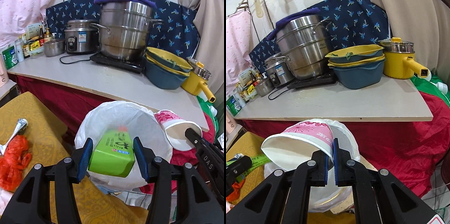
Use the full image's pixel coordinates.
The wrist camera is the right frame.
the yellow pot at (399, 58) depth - 33 centimeters
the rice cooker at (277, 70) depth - 62 centimeters
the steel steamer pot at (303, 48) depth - 39 centimeters
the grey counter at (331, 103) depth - 36 centimeters
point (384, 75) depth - 45 centimeters
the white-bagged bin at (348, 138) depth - 25 centimeters
